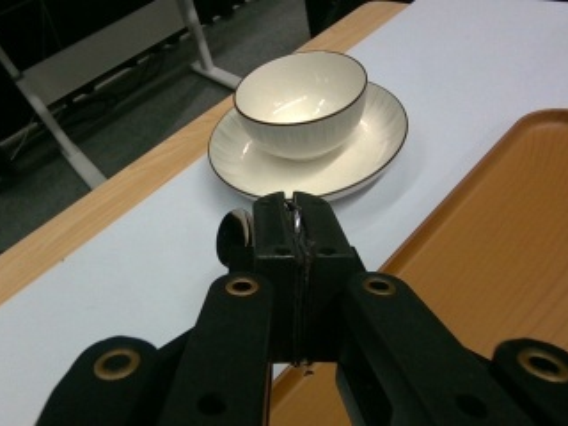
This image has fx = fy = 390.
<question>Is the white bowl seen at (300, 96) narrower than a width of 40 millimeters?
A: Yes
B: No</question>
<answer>B</answer>
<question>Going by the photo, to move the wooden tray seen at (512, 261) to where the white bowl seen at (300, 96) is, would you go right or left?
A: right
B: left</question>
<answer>B</answer>
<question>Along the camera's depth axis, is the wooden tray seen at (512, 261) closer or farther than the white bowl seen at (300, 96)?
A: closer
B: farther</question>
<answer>A</answer>
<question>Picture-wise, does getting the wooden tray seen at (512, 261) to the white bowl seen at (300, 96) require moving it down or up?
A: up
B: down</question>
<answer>A</answer>
